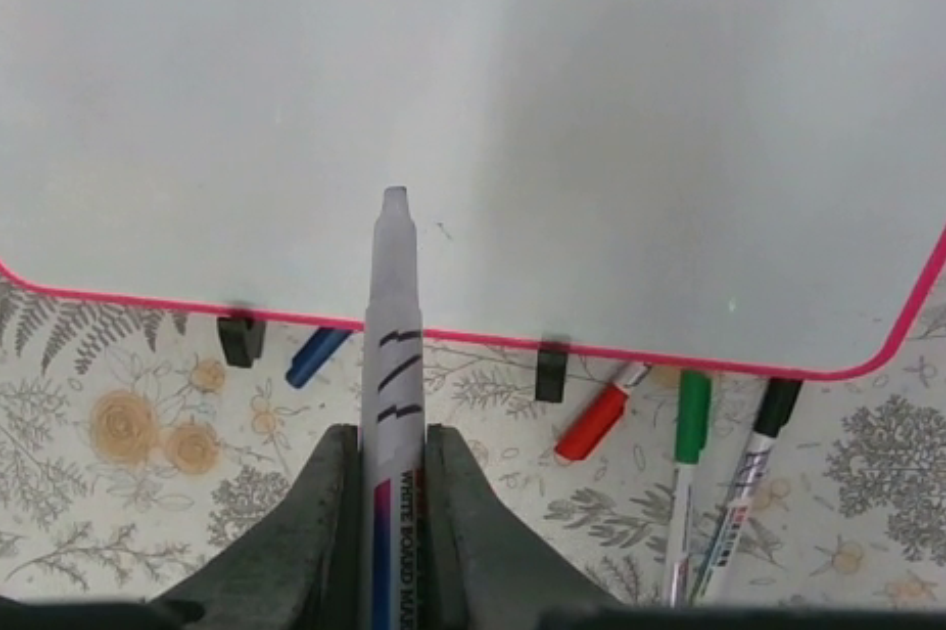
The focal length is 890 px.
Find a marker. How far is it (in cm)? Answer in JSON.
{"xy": [603, 412], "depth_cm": 41.0}
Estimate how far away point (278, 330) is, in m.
0.45
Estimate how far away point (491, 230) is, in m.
0.35
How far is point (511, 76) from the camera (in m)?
0.29
